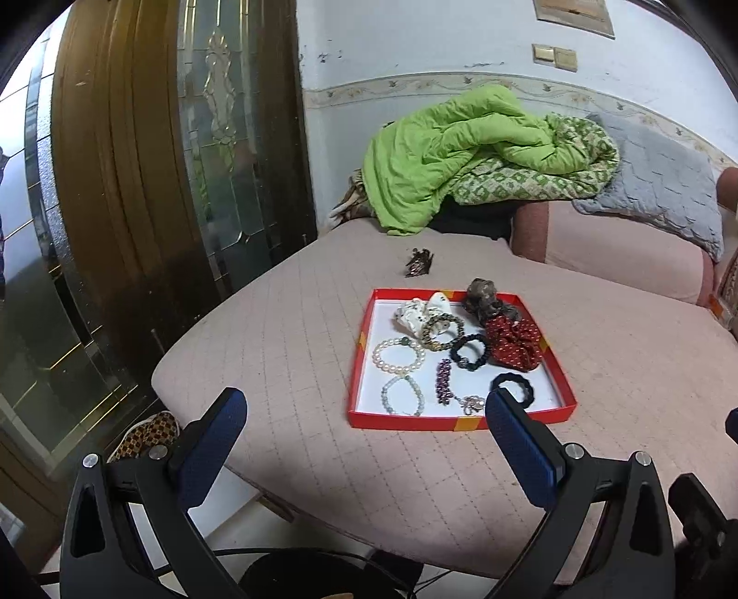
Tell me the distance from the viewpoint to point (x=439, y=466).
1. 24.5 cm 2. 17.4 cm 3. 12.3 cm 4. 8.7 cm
1

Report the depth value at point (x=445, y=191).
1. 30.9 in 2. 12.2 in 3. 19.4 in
1

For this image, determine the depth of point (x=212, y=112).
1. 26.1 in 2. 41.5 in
1

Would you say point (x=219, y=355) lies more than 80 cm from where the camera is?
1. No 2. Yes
1

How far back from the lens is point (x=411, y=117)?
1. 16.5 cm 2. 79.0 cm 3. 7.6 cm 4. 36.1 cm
2

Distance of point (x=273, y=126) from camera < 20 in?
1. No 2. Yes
1

